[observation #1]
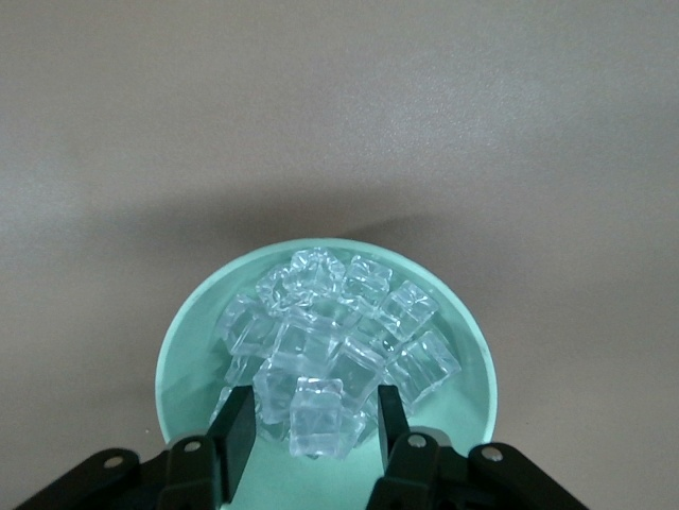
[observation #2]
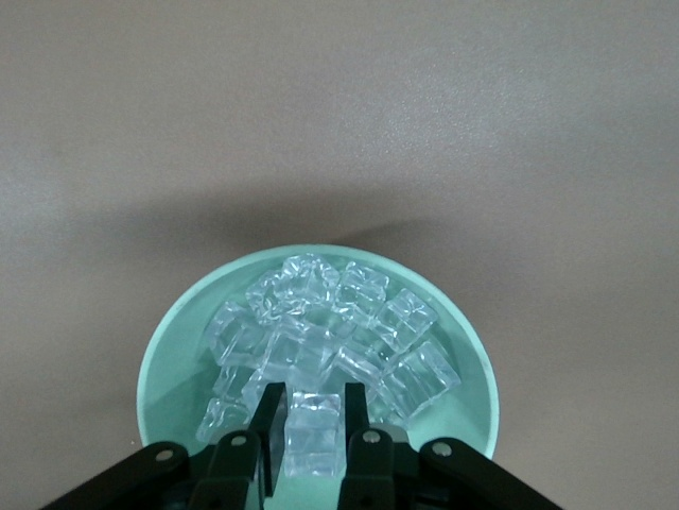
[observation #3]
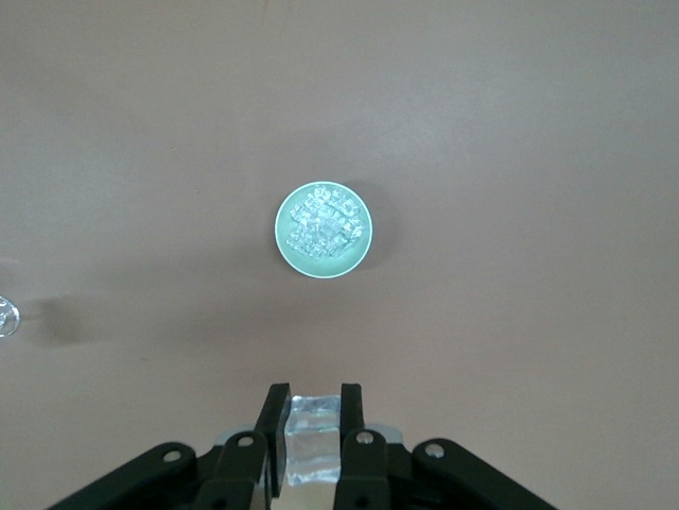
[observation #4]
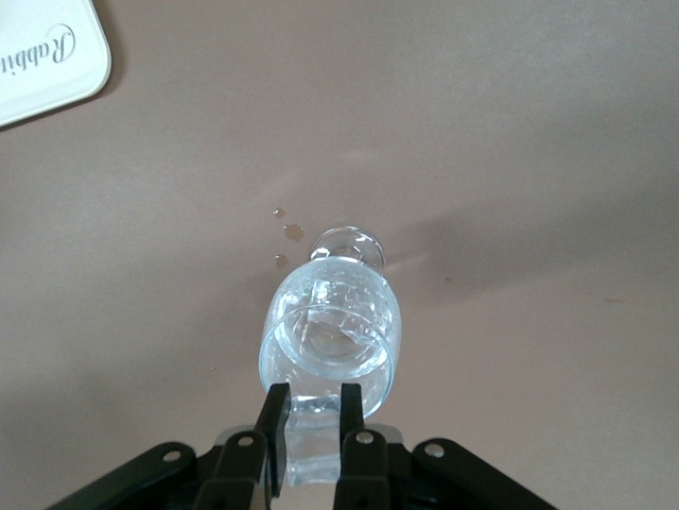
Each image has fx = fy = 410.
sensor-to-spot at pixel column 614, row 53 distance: 0.324 m
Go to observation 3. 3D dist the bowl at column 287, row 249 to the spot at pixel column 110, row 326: 0.333 m
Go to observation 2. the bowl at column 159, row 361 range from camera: 0.164 m
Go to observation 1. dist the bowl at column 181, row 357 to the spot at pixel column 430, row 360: 0.112 m
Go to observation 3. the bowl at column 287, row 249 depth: 0.600 m
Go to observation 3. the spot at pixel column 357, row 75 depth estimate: 0.583 m
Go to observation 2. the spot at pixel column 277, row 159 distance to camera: 0.195 m
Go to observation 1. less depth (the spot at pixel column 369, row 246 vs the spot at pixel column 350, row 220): the spot at pixel column 369, row 246
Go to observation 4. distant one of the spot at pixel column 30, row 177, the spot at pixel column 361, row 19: the spot at pixel column 30, row 177
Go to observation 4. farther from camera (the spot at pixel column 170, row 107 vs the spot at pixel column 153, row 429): the spot at pixel column 153, row 429
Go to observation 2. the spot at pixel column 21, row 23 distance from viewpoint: 0.187 m
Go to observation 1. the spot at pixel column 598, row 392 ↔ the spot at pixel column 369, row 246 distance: 0.160 m
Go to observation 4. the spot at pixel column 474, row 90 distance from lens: 0.338 m
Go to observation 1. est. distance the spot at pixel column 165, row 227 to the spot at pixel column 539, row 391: 0.218 m
